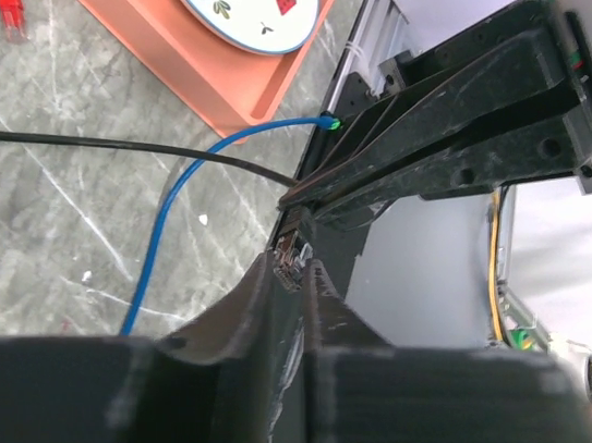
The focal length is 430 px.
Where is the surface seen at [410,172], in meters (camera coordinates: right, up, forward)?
(0.047, 0.020, 0.174)

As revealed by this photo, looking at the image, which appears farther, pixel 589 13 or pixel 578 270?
pixel 578 270

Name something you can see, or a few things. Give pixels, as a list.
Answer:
- plug (287,260)

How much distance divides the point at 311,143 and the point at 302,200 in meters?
0.311

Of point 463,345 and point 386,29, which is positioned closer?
point 386,29

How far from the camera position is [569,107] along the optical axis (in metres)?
0.146

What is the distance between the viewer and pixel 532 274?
38.07 inches

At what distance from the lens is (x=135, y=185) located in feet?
1.115

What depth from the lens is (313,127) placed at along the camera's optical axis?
0.498 metres

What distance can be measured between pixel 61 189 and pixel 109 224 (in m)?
0.041

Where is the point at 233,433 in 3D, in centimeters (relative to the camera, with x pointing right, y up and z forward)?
(-0.8, -2.9, 5.9)

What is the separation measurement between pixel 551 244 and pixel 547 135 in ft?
3.025

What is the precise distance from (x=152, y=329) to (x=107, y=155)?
0.139 metres

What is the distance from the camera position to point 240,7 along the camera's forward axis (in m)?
0.403

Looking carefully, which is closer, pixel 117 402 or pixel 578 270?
pixel 117 402

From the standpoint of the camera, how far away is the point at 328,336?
8.0 cm

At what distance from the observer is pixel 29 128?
0.293m

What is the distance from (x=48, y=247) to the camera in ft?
0.960
